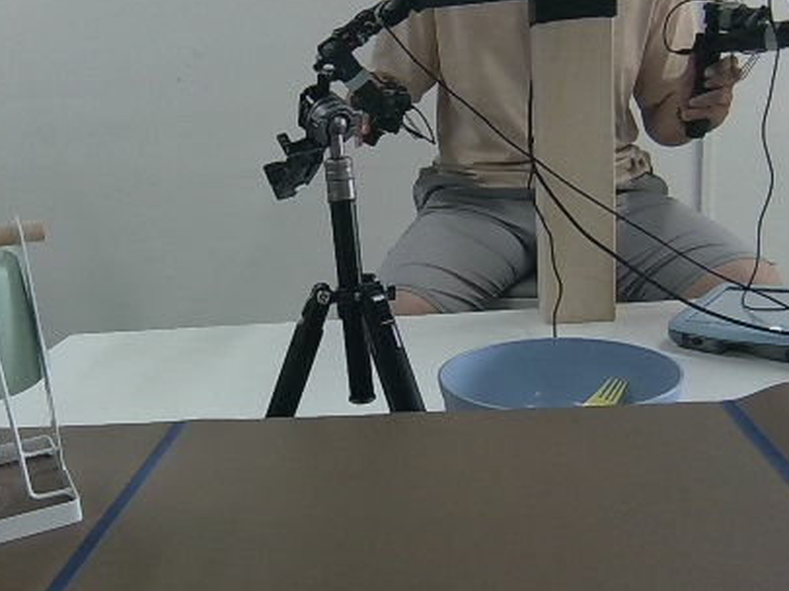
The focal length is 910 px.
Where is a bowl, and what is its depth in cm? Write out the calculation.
Location: (526, 373)
Opposite edges: (439, 377), (678, 367)
Size in the image = sqrt((678 - 439)^2 + (377 - 367)^2) = 239 px
Actual size ≈ 19.6 cm
Depth = focal length * actual size / size in the image = 910 * 19.6 / 239 = 74.6 cm
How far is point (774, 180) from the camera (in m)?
2.433
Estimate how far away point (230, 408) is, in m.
1.018
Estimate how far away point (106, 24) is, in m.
2.461
